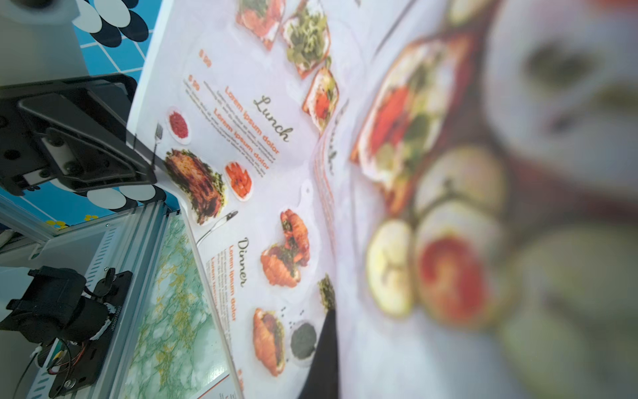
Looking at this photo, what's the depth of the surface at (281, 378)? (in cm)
10.7 centimeters
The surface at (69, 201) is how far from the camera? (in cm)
58.9 centimeters
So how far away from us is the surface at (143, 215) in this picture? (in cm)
61.9 centimeters
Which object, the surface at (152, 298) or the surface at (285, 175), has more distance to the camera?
The surface at (152, 298)
